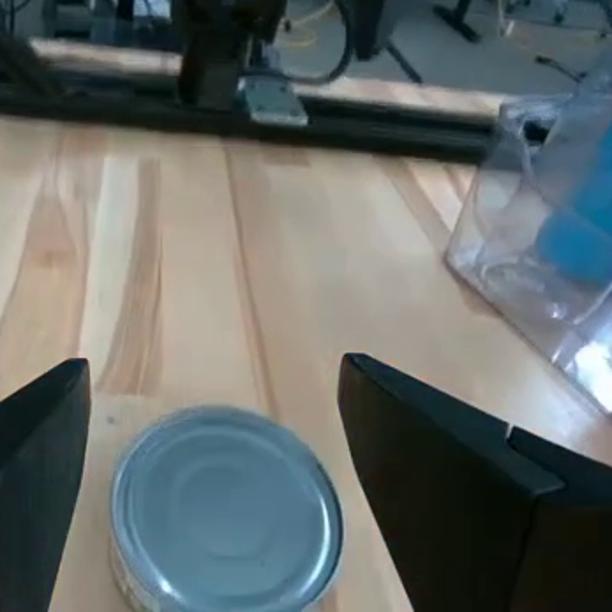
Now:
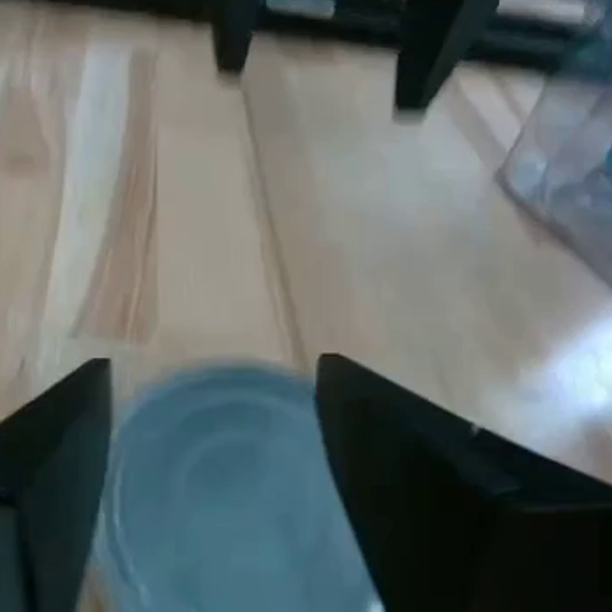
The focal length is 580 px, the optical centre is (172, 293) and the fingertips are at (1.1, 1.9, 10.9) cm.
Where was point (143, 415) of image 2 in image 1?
[149, 446]
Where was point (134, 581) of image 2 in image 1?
[154, 575]
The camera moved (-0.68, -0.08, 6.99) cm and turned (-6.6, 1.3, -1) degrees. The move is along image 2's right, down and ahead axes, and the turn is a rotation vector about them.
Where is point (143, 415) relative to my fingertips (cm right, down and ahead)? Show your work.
Match in image 1: (149, 446)
Lens distortion: small
Without the rotation = (149, 446) rotated by (6.6, -1.3, 1) degrees = (134, 376)
Disparity in y = 376 - 415 = -39 px
Pixels from centre = 376 - 293 = 83 px
Depth = (focal length · move down - pixels from centre · move ahead) / disparity = (580 · (-0.08) - 83 · 6.99) / (-39) = (-46.4 - 580.17) / (-39) = -626.57 / (-39) = 16.1 cm
Right of the camera = (x - centre x) · depth / focal length = (143 - 172) · 16.1 / 580 = -0.8 cm
Down from the camera = (y - centre y) · depth / focal length = (415 - 293) · 16.1 / 580 = 3.4 cm
From the fingertips = (right, down, depth) - fingertips = (-0.8, 3.4, 16.1) - (1.1, 1.9, 10.9) = (-1.9, 1.5, 5.2) cm
Is that point where the fingertips would close? no
